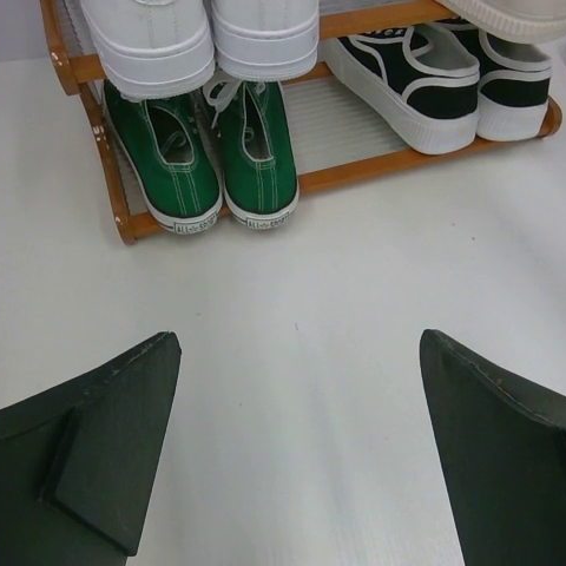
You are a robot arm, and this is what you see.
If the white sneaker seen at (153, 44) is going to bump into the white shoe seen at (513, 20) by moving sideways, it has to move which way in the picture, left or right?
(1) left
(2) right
2

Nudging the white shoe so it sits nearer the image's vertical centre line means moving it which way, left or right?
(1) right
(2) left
2

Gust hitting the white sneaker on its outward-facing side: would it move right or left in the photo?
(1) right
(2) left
1

